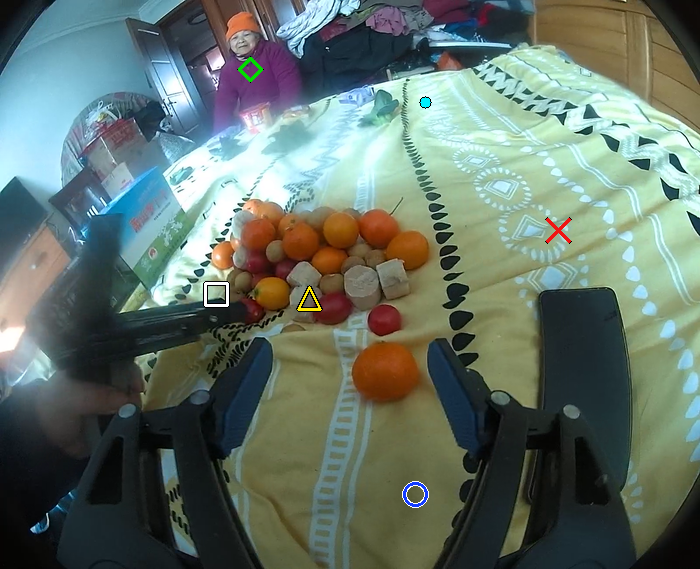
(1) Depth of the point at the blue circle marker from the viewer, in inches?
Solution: 4.4
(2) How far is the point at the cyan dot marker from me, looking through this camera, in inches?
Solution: 24.8
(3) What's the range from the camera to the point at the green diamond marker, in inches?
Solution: 40.4
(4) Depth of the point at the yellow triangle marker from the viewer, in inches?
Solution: 9.1
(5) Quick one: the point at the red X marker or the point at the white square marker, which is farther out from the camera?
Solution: point at the white square marker
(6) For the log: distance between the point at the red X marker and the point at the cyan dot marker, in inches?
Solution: 25.4
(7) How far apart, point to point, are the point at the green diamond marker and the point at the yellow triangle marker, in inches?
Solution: 57.0
